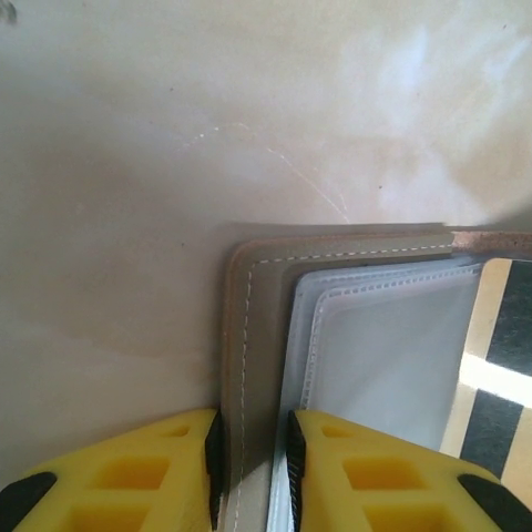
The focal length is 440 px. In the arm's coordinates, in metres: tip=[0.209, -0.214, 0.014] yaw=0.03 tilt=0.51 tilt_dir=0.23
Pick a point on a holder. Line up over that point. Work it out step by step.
Holder: at (238, 331)
Where the gripper would land: (256, 428)
Offset right in the picture ≈ -0.004 m
Offset up in the picture ≈ 0.025 m
Picture right, in the arm's axes = (cos(yaw), sin(yaw)) = (cos(0.03), sin(0.03)) = (1.000, 0.030)
Picture up, in the arm's axes = (-sin(yaw), cos(yaw)) = (-0.030, 1.000)
Move = offset right × picture right + offset up × picture up = -0.004 × (1.000, 0.030) + 0.025 × (-0.030, 1.000) = (-0.005, 0.025) m
Goal = tip + move = (0.209, -0.214) + (-0.005, 0.025) = (0.204, -0.189) m
Length of the move = √((-0.005)² + 0.025²) = 0.025 m
Lined up before moving (within 0.02 m)? 0.025 ≥ 0.02, so no
